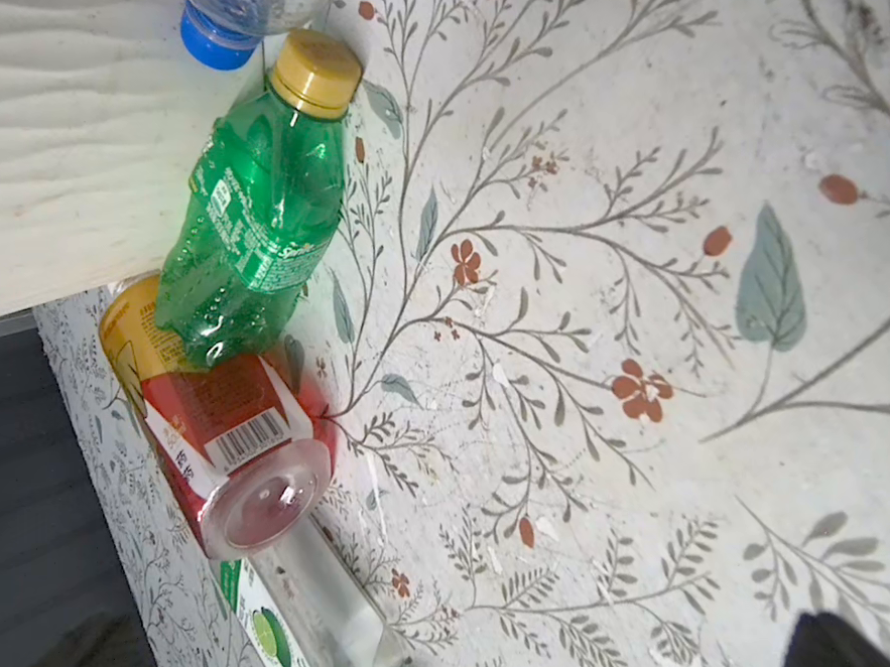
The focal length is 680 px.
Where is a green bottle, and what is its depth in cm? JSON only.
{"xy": [267, 182], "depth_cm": 26.6}
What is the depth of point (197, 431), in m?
0.30
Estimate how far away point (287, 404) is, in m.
0.33
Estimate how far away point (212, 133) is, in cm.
28.8
